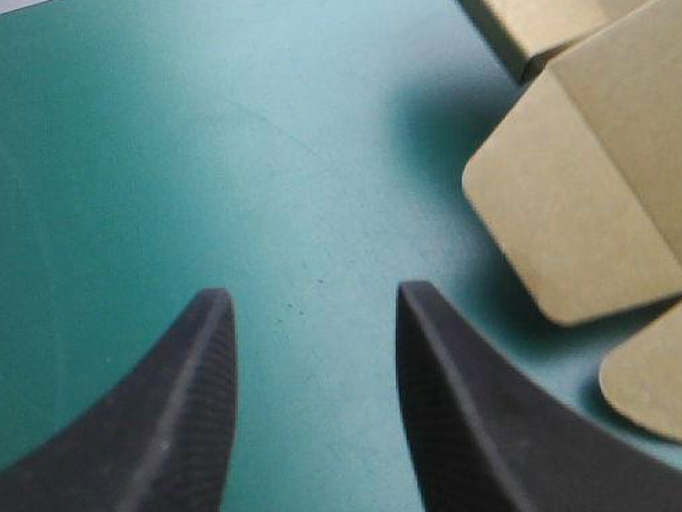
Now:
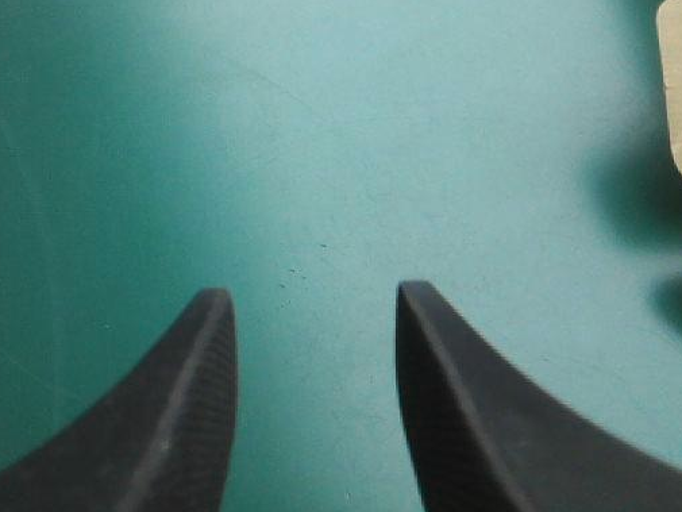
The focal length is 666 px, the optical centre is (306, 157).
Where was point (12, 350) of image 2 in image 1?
[16, 383]
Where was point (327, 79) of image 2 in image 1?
[325, 120]
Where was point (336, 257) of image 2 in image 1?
[333, 292]
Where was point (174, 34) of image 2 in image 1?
[179, 77]
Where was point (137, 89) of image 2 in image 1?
[141, 130]
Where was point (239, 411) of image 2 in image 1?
[237, 444]
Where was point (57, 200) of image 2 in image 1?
[62, 236]
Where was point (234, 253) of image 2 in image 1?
[233, 288]
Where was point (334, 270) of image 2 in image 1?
[330, 305]
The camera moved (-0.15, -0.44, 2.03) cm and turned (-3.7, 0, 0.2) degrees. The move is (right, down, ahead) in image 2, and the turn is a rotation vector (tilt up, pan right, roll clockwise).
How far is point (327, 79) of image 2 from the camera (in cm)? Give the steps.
Same point in image 1: (325, 120)
Lens distortion: small
With the camera's turn undone = (325, 120) rotated by (3.7, 0, -0.2) degrees = (325, 77)
Disparity in x = 325 - 327 = -2 px, too small to triangulate
Estimated depth: about 58.4 cm
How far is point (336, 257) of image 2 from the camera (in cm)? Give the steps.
Same point in image 1: (333, 292)
Lens distortion: small
With the camera's turn undone = (333, 292) rotated by (3.7, 0, -0.2) degrees = (333, 248)
Disparity in y = 248 - 257 = -9 px, too small to triangulate
Estimated depth: about 49.2 cm
